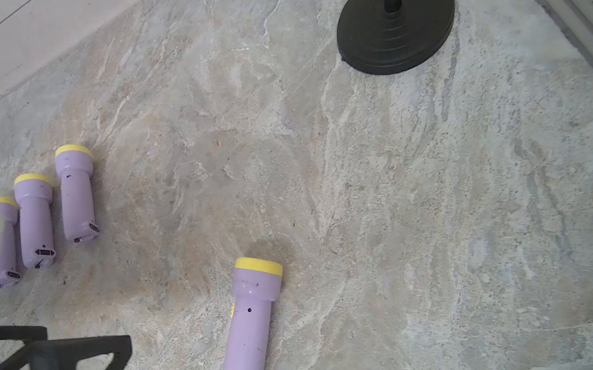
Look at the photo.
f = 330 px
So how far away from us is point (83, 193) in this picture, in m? 0.409 m
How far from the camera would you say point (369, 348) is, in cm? 29.0 cm
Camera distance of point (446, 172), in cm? 33.4 cm
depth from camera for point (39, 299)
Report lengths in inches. 15.2 in
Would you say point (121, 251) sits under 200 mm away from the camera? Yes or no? No
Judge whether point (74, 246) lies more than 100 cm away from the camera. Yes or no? No
